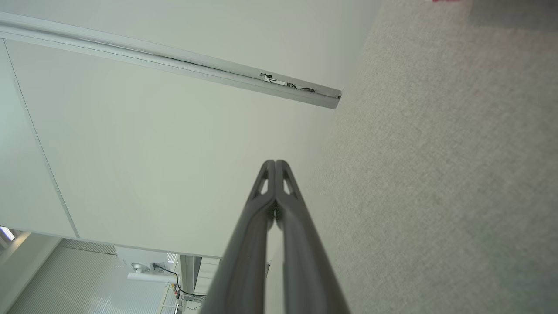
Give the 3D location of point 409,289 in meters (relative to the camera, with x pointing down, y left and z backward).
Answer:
(0.106, -0.103, -0.161)

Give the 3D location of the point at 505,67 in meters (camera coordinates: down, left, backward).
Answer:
(-0.052, -0.139, -0.122)

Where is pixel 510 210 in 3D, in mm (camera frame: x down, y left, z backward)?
(31, -127, -109)

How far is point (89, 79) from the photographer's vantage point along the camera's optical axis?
1.996ft

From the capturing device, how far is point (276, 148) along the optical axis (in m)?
0.77

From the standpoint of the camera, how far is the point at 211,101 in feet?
2.19

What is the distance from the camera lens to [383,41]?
26.7 centimetres

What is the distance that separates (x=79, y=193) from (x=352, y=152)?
1095 mm

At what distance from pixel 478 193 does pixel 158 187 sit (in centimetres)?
95.5

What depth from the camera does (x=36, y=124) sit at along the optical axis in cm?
67.8

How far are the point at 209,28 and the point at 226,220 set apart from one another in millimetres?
773

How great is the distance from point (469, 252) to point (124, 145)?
0.90m

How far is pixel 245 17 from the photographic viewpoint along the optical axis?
1.806 ft

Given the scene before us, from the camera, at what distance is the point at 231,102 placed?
0.67 meters

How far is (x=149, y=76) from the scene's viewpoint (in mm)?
617

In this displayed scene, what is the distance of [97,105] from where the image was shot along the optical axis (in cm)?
65.4

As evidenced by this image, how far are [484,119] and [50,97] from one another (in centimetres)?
98.6

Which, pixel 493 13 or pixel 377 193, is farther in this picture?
pixel 377 193

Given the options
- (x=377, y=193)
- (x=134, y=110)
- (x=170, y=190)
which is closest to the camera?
(x=377, y=193)

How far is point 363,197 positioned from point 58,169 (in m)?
1.08

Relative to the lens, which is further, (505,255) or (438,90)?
(438,90)

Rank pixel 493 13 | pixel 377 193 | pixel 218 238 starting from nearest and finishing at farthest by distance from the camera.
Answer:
pixel 493 13 < pixel 377 193 < pixel 218 238

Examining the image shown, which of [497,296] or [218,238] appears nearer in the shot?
[497,296]
